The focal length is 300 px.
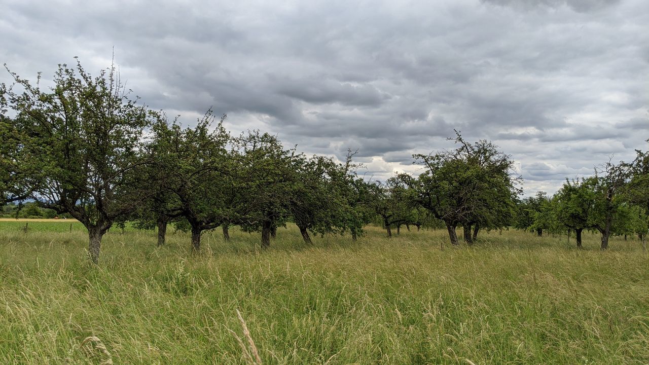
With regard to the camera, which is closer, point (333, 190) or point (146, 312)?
point (146, 312)

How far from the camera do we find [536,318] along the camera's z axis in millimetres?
4977

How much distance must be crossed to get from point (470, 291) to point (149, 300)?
564 centimetres

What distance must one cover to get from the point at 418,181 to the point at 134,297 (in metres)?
14.8

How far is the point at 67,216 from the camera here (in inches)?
401

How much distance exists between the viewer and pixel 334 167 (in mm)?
19406

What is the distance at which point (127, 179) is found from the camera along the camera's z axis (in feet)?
28.8

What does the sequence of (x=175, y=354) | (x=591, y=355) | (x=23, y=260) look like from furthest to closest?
(x=23, y=260)
(x=591, y=355)
(x=175, y=354)

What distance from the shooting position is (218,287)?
18.3 ft

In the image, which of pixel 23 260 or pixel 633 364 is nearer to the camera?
pixel 633 364

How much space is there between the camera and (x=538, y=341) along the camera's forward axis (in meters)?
4.39

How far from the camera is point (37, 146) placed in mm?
7238

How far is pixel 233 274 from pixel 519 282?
258 inches

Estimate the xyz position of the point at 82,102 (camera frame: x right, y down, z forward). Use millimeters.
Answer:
(-6198, -2057, 7629)

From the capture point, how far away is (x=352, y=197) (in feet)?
68.1

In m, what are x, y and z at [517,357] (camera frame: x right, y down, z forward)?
(2.54, 2.30, 3.92)

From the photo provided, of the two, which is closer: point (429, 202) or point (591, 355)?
point (591, 355)

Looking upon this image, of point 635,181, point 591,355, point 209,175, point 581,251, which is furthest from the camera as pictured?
point 635,181

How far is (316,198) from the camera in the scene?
1453 cm

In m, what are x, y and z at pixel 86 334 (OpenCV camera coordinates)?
(-2.97, 1.90, 3.72)

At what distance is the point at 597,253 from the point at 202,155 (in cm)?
1608

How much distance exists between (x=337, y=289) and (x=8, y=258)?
27.3ft

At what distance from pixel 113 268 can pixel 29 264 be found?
1.95m
